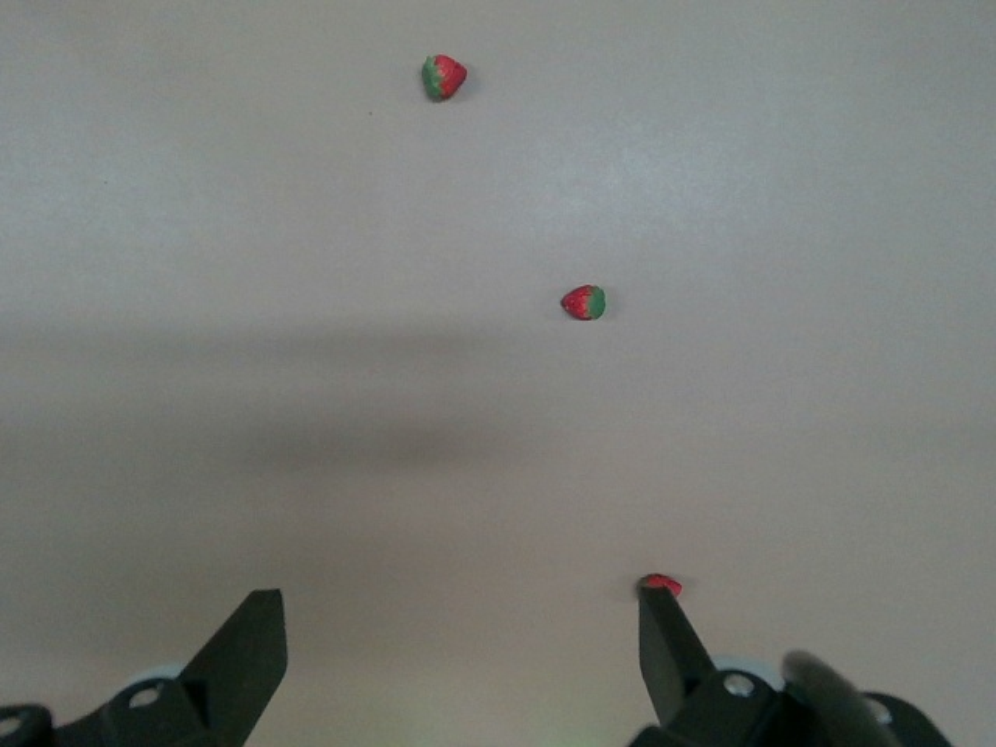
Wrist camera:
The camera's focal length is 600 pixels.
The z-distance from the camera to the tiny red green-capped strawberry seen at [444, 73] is 0.49 meters.
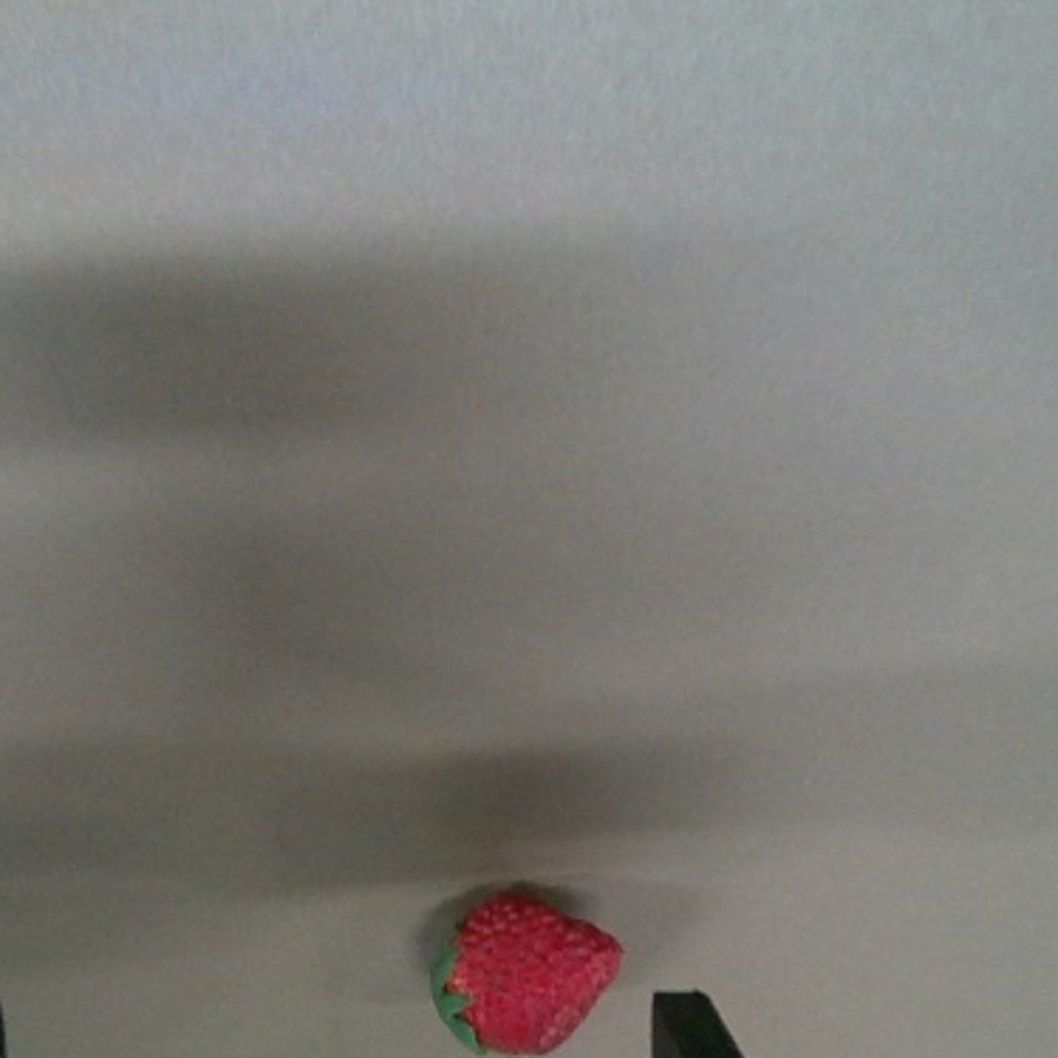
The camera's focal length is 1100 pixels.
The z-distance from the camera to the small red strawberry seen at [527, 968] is 0.21 meters.
